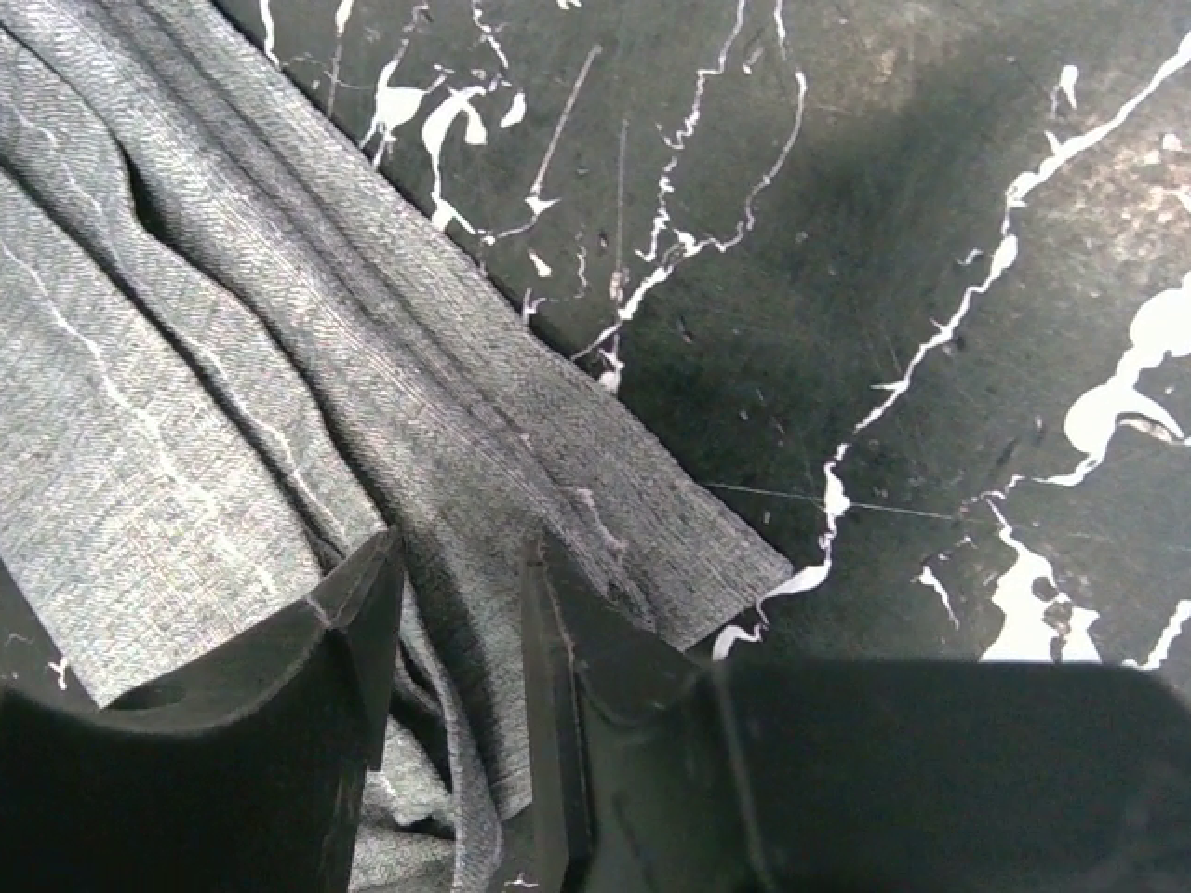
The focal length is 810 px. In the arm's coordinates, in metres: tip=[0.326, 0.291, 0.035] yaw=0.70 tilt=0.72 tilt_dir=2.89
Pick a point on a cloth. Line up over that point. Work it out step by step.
Cloth: at (214, 371)
Spot straight below the gripper: (485, 527)
Gap right in the picture ≈ -0.065 m
Gap up in the picture ≈ 0.026 m
Picture right, in the arm's axes = (cos(yaw), sin(yaw)) = (cos(0.70), sin(0.70)) = (0.765, 0.644)
Picture up, in the arm's axes = (-sin(yaw), cos(yaw)) = (-0.644, 0.765)
Move = gap right · picture right + gap up · picture up = -0.065 · (0.765, 0.644) + 0.026 · (-0.644, 0.765) = (-0.066, -0.022) m
Goal = tip + move = (0.326, 0.291) + (-0.066, -0.022) = (0.260, 0.269) m
Length of the move = √((-0.066)² + (-0.022)²) = 0.070 m
Already lined up (within 0.02 m)? 0.070 ≥ 0.02, so no
